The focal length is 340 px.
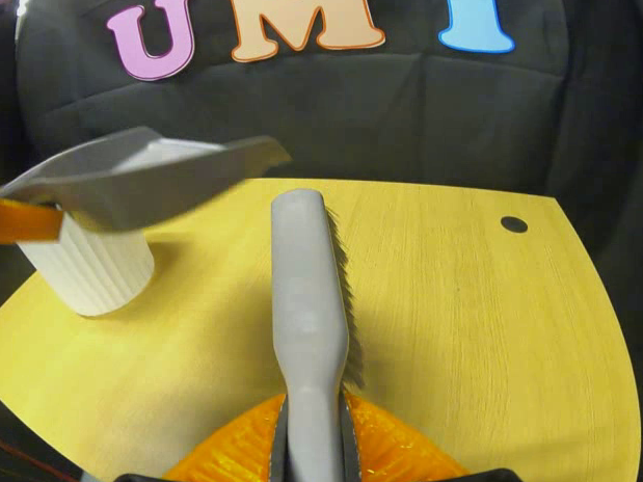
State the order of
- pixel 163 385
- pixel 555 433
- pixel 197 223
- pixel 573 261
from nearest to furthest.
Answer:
pixel 555 433 < pixel 163 385 < pixel 573 261 < pixel 197 223

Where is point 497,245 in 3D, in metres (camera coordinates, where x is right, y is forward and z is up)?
(0.295, 0.522, 0.000)

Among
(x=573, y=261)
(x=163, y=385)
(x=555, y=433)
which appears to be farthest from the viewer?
(x=573, y=261)

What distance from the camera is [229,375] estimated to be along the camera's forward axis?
35.1cm

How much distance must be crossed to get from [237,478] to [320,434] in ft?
0.116

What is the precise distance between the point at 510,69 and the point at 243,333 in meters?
0.797

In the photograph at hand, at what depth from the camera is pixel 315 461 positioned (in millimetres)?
90

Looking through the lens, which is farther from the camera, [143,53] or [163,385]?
[143,53]

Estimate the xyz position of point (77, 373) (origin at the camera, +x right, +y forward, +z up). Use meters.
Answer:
(-0.339, 0.347, -0.195)

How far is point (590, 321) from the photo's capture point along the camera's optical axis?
0.365 metres

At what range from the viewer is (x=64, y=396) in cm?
31.2

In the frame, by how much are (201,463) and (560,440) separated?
368 mm

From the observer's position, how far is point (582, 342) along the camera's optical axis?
0.339 meters

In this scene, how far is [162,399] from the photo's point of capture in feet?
1.050

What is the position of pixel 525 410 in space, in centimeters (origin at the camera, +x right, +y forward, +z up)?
(22.5, 27.5, -19.5)

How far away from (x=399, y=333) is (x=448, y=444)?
164 mm

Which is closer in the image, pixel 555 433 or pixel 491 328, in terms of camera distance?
pixel 555 433

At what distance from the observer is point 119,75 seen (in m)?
0.741

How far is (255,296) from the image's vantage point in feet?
1.533

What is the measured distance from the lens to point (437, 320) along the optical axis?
401mm

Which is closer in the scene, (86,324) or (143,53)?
(86,324)

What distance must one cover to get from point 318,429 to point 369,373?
265 millimetres

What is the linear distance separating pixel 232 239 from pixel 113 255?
22.7 cm
